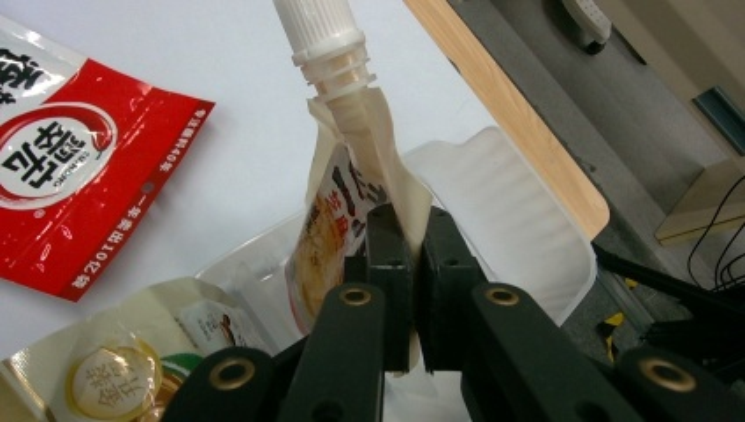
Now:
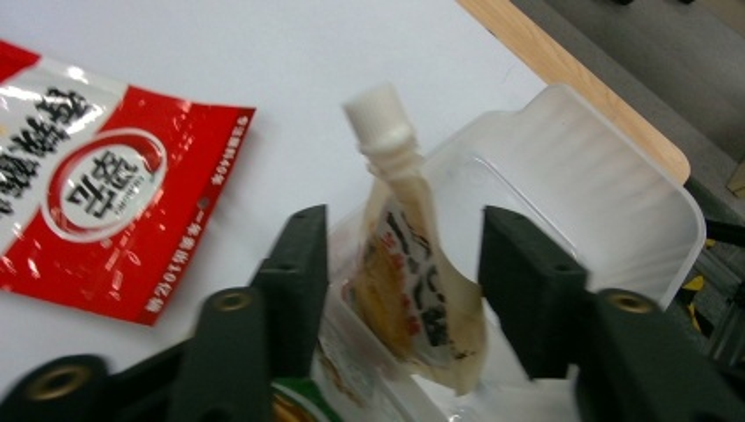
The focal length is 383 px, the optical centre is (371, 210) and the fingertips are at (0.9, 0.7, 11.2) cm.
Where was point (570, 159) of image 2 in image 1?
[499, 194]
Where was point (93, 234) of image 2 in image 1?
[26, 202]
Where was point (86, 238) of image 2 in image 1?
[18, 206]
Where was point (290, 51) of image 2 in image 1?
[261, 53]
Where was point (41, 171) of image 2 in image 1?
out of view
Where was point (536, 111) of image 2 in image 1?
[475, 147]
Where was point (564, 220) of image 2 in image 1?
[490, 249]
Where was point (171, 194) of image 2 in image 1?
[116, 174]
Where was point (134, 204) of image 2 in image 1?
[75, 179]
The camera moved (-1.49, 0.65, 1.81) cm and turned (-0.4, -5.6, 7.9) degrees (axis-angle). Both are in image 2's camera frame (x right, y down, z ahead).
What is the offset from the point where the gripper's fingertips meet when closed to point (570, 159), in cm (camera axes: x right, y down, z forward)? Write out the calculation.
Match in image 1: (499, 194)
Lens distortion: small
Corrected for the turn = (499, 194) rotated by (0.4, 5.6, -7.9) degrees = (538, 170)
Shift in x = 538 − 570 = -32 px
Pixels from centre = 538 − 371 = 167 px
Depth = (focal length × move right − pixels from centre × move ahead) ÷ shift = (383 × (-1.49) − 167 × 1.81) ÷ (-32) = (-570.67 − 302.27) ÷ (-32) = -872.94 ÷ (-32) = 27.3 cm
Right of the camera = (x − centre x) × depth ÷ focal length = (570 − 371) × 27.3 ÷ 383 = 14.2 cm
Down from the camera = (y − centre y) × depth ÷ focal length = (159 − 210) × 27.3 ÷ 383 = -3.6 cm
Offset = (right, down, depth) − fingertips = (14.2, -3.6, 27.3) − (0.9, 0.7, 11.2) = (13.3, -4.3, 16.1) cm
Between the fingers? no
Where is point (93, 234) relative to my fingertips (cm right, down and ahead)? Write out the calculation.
Match in image 1: (26, 202)
Lens distortion: small
Corrected for the turn = (26, 202) rotated by (0.4, 5.6, -7.9) degrees = (90, 241)
Shift in y = 241 − 234 = 7 px, too small to triangulate
Depth by eye ≈ 22.6 cm
Right of the camera ≈ -16.6 cm
Down from the camera ≈ 1.4 cm
Offset = (right, down, depth) − fingertips = (-16.6, 1.4, 22.6) − (0.9, 0.7, 11.2) = (-17.5, 0.7, 11.4) cm
Between the fingers? no
